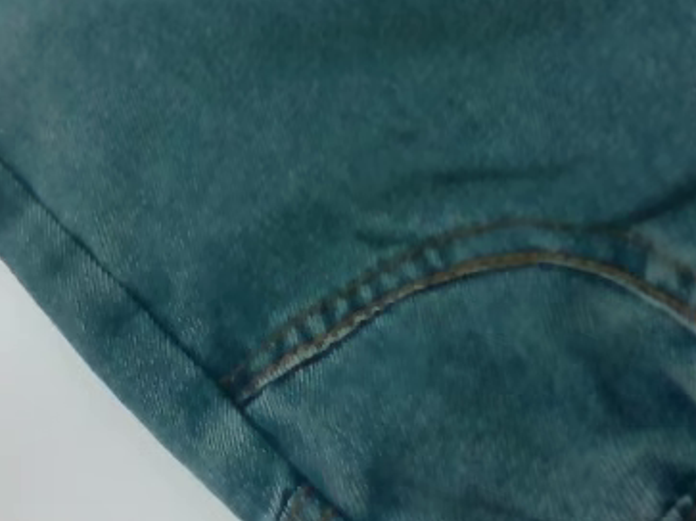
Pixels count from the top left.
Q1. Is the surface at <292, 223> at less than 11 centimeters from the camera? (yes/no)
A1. no

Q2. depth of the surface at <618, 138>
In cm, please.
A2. 22.1 centimeters

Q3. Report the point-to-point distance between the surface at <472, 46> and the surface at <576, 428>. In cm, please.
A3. 7.8 centimeters

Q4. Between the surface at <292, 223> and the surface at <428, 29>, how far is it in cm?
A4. 4.9 centimeters

